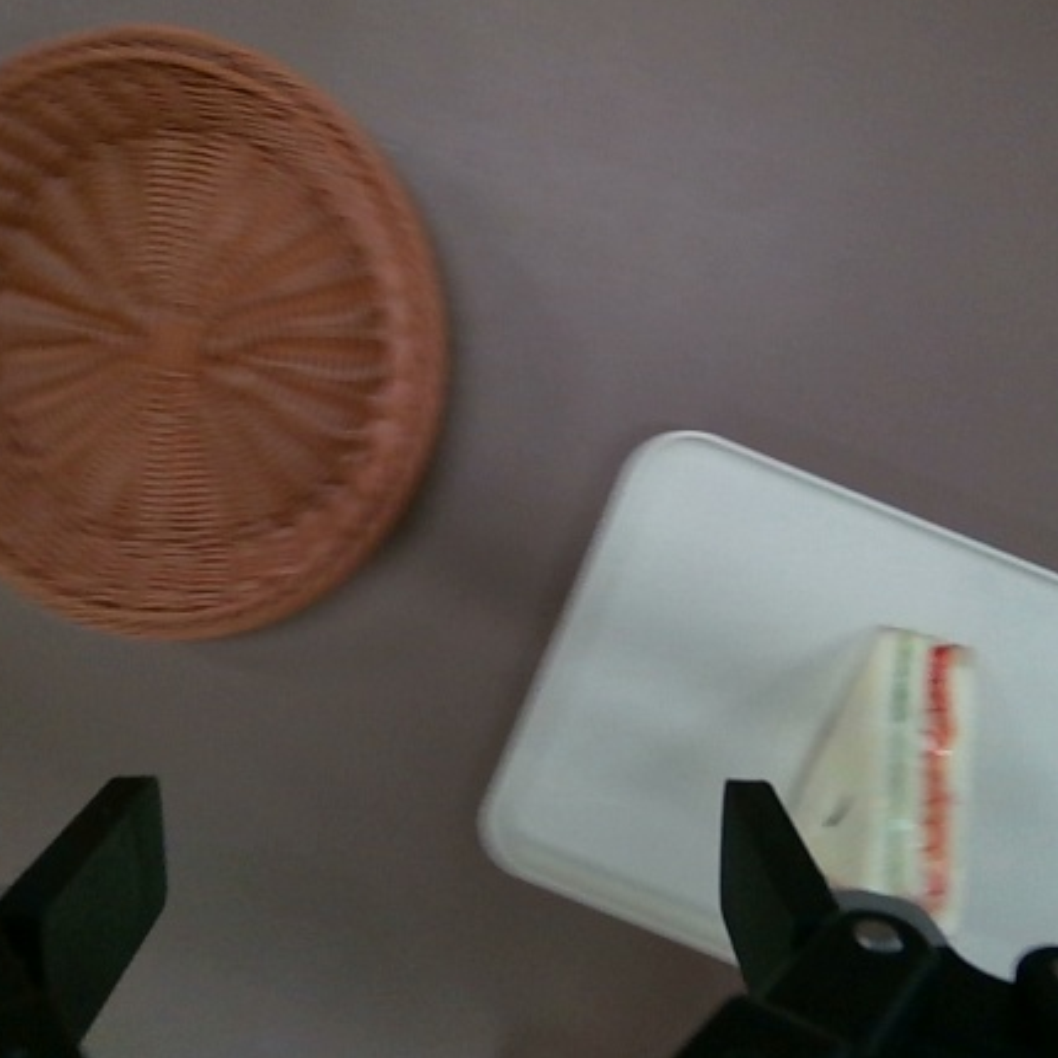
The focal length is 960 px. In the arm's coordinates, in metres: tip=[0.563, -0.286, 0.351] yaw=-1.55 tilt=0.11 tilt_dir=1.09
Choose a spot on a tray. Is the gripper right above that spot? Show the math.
Tray: pixel (712, 618)
Going straight down, the gripper lands at: (556, 508)
Error right in the image ≈ 0.083 m
Error up in the image ≈ -0.060 m
Image right, in the arm's axes = (cos(yaw), sin(yaw)) = (cos(-1.55), sin(-1.55)) = (0.021, -1.000)
Image up, in the arm's axes = (-sin(yaw), cos(yaw)) = (1.000, 0.021)
Move = error right × image right + error up × image up = 0.083 × (0.021, -1.000) + (-0.060) × (1.000, 0.021) = (-0.058, -0.084) m
New position = tip + move = (0.563, -0.286) + (-0.058, -0.084) = (0.505, -0.370) m
Length of the move = √((-0.058)² + (-0.084)²) = 0.102 m
Lined up (within 0.02 m)? 0.102 ≥ 0.02, so no
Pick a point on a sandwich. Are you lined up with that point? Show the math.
Sandwich: pixel (896, 756)
Going straight down, the gripper lands at: (556, 508)
Error right in the image ≈ 0.173 m
Error up in the image ≈ -0.122 m
Image right, in the arm's axes = (cos(yaw), sin(yaw)) = (cos(-1.55), sin(-1.55)) = (0.021, -1.000)
Image up, in the arm's axes = (-sin(yaw), cos(yaw)) = (1.000, 0.021)
Move = error right × image right + error up × image up = 0.173 × (0.021, -1.000) + (-0.122) × (1.000, 0.021) = (-0.118, -0.176) m
New position = tip + move = (0.563, -0.286) + (-0.118, -0.176) = (0.445, -0.462) m
Length of the move = √((-0.118)² + (-0.176)²) = 0.212 m
Lined up (within 0.02 m)? 0.212 ≥ 0.02, so no
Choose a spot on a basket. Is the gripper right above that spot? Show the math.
Basket: pixel (161, 323)
Going straight down, the gripper lands at: (556, 508)
Error right in the image ≈ -0.207 m
Error up in the image ≈ 0.099 m
Image right, in the arm's axes = (cos(yaw), sin(yaw)) = (cos(-1.55), sin(-1.55)) = (0.021, -1.000)
Image up, in the arm's axes = (-sin(yaw), cos(yaw)) = (1.000, 0.021)
Move = error right × image right + error up × image up = -0.207 × (0.021, -1.000) + 0.099 × (1.000, 0.021) = (0.095, 0.209) m
New position = tip + move = (0.563, -0.286) + (0.095, 0.209) = (0.658, -0.077) m
Length of the move = √(0.095² + 0.209²) = 0.230 m
Lined up (within 0.02 m)? 0.230 ≥ 0.02, so no
